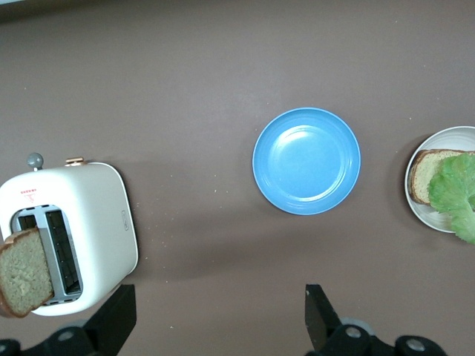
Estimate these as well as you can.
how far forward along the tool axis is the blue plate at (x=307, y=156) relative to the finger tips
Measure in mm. 387
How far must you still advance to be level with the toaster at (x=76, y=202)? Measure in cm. 25
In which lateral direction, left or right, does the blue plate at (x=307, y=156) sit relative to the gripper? right
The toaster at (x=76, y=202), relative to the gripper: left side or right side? left
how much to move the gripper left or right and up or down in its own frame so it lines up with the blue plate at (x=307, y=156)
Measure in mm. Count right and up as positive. 137, 76
